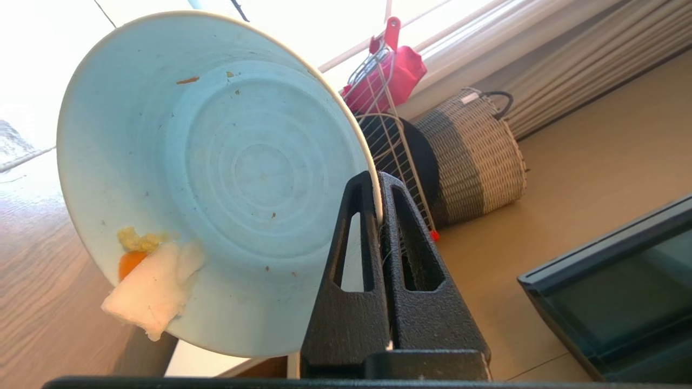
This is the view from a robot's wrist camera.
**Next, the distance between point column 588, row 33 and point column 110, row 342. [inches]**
Roughly 70.1 in in a straight line.

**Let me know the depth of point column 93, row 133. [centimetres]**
Somewhere near 14.6 cm.

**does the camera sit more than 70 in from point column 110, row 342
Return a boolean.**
false

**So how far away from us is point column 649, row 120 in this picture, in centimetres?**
It's roughly 113.3 cm from the lens.

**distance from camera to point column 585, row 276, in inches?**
Around 29.8 in.

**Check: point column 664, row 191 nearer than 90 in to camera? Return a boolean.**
true

